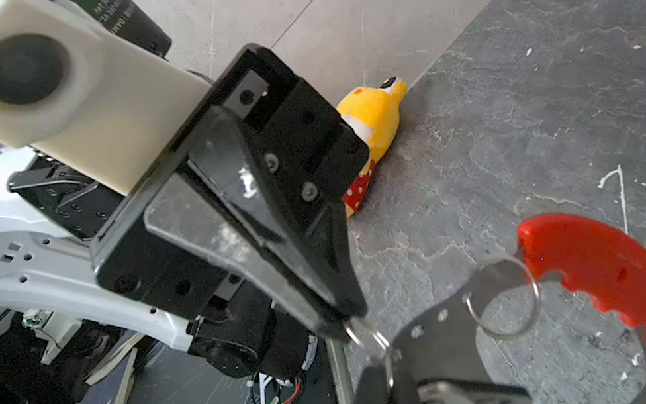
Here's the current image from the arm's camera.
- point-to-point distance the surface at (609, 353)–the surface at (572, 356): 1.1 inches.
- the surface at (572, 356) z-depth: 12.9 inches.
- distance camera to the surface at (609, 353): 12.1 inches.
- distance from the surface at (631, 346) to the surface at (108, 180): 13.2 inches.
- the surface at (631, 346) distance from lens: 11.8 inches.
- the surface at (341, 26) distance to camera: 26.7 inches.
